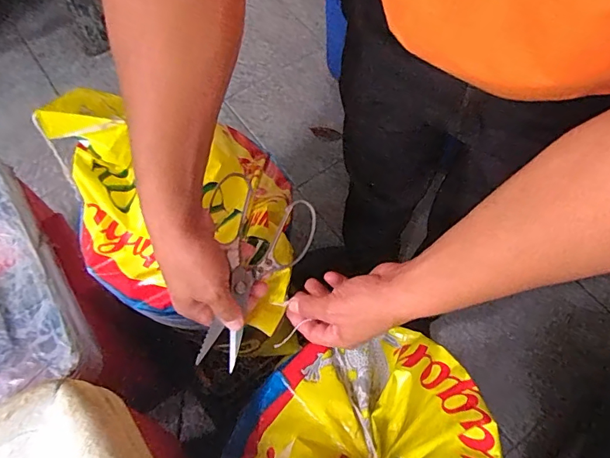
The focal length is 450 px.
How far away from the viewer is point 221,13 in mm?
340

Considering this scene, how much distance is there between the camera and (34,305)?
60.6cm

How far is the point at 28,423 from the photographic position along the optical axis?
0.351 meters

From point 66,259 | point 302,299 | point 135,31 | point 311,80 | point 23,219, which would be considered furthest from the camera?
point 311,80

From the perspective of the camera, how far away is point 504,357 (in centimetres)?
104.0

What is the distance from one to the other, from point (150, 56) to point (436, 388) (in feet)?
1.316

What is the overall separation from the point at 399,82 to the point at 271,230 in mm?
244

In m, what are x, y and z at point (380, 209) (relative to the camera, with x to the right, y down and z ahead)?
(0.149, -0.038, 0.872)

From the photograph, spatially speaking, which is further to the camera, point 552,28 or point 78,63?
point 78,63

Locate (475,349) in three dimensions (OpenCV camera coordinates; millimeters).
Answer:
(419, 294, 1075)

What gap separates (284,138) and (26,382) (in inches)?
37.48

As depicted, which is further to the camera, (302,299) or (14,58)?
(14,58)

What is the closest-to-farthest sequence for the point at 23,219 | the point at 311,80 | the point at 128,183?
the point at 128,183 < the point at 23,219 < the point at 311,80

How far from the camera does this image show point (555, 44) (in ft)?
0.830

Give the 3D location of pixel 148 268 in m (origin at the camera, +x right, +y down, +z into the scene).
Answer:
(-0.194, 0.049, 0.561)

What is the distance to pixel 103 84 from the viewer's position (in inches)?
58.09

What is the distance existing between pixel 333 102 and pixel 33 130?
3.070 ft

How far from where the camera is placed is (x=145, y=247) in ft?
1.864

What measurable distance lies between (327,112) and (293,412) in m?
1.111

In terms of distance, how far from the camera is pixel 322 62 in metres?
1.474

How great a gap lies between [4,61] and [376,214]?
138.9 cm

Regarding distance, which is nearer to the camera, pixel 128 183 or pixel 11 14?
pixel 128 183

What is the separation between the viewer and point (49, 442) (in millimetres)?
348
